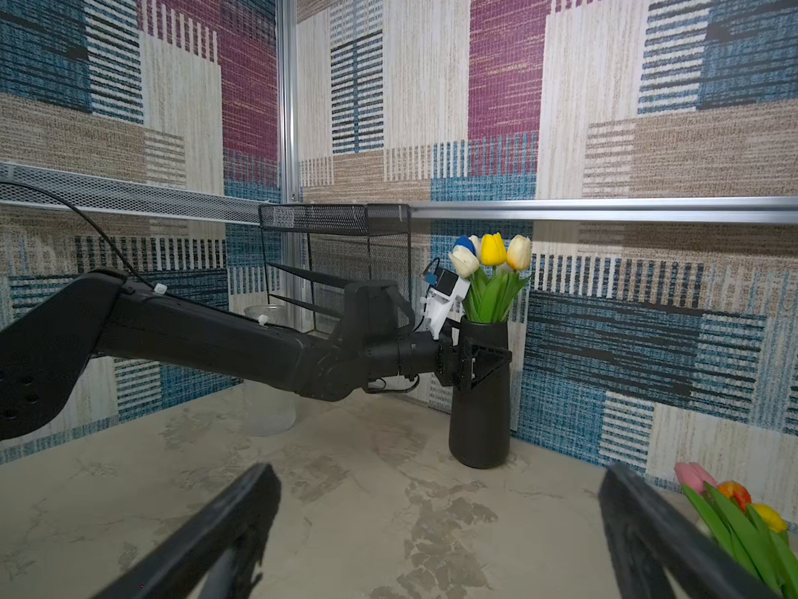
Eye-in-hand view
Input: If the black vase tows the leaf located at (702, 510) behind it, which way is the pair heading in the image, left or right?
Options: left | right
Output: left
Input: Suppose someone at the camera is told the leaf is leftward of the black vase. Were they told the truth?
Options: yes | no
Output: no
